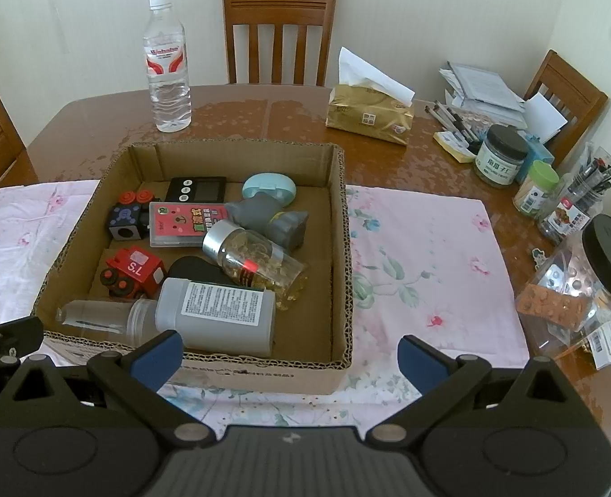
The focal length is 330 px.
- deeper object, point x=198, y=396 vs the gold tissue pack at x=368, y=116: gold tissue pack at x=368, y=116
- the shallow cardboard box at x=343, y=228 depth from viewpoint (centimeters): 27.6
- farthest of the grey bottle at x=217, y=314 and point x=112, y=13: point x=112, y=13
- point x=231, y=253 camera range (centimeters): 27.2
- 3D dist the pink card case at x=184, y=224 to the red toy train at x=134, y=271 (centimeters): 6.8
